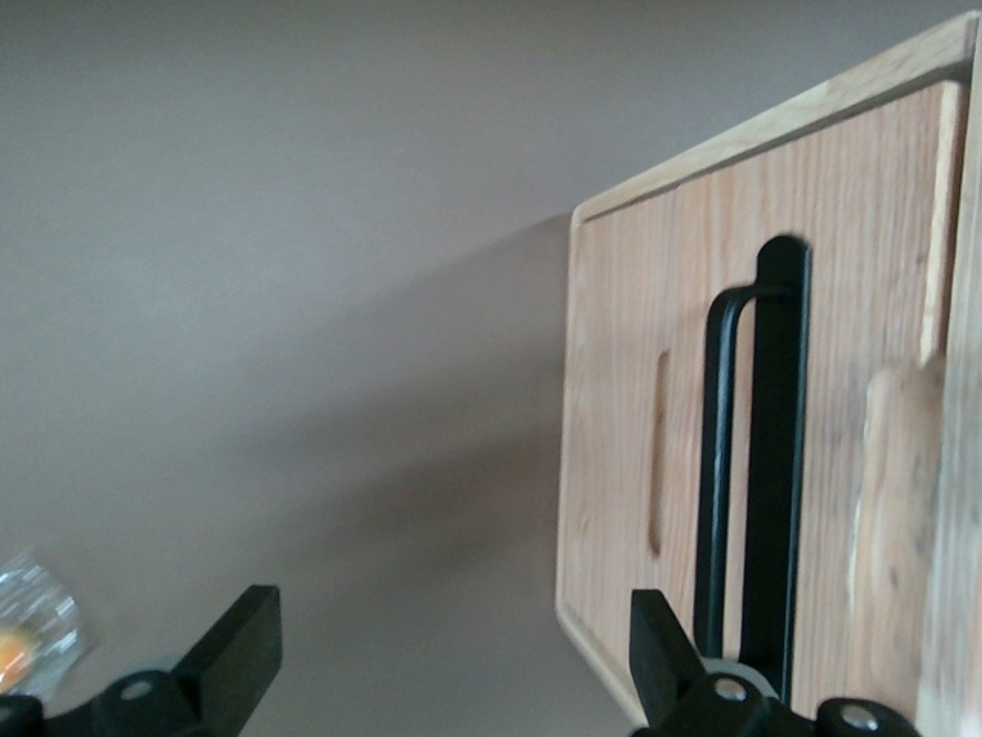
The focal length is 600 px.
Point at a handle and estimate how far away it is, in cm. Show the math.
Location: (778, 290)
Edge pixels: (702, 463), (801, 468)
Apparent span = √((801 - 702)² + (468 - 463)²) = 99 px
True span ≈ 3.9 cm
Distance from the camera = focal length · true span / apparent span = 600 · 3.9 / 99 = 23.6 cm
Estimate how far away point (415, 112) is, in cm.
43.2
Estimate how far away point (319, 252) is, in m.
0.42
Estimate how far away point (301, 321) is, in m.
0.42
